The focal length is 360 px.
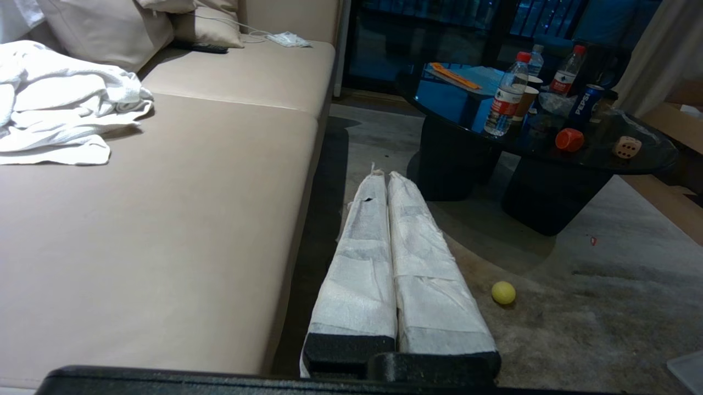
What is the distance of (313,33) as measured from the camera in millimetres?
1527

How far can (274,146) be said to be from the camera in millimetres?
738

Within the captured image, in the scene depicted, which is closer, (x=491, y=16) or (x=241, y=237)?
(x=241, y=237)

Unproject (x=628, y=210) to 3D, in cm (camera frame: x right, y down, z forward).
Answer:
(129.7, 2.2, 165.2)

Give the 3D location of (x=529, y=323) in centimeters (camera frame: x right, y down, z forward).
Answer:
(51.0, 33.5, 101.3)

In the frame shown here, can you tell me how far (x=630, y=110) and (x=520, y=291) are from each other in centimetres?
188.8

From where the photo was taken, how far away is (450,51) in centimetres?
236.0

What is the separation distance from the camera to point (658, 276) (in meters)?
1.280

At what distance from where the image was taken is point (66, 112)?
66.7 centimetres

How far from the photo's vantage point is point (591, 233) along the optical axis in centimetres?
143.6

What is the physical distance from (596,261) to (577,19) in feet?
11.178

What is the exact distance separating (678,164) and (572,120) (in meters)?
1.391

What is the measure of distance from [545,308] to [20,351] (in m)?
1.171

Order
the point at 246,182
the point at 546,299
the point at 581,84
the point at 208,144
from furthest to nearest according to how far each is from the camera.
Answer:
the point at 581,84
the point at 546,299
the point at 208,144
the point at 246,182

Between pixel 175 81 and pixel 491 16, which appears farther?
pixel 491 16

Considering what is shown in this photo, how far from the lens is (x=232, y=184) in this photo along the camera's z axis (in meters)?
0.605

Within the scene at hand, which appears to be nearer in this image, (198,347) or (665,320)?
(198,347)

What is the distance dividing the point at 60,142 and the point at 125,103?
0.553 ft

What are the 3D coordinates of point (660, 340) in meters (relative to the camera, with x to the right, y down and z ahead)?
(0.902, 0.390, 1.032)

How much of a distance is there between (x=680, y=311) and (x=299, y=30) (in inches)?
67.88

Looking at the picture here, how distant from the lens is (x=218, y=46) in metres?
1.254

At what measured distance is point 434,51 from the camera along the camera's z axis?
2361 millimetres

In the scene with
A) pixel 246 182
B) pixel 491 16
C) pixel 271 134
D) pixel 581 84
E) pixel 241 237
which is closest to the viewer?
pixel 241 237
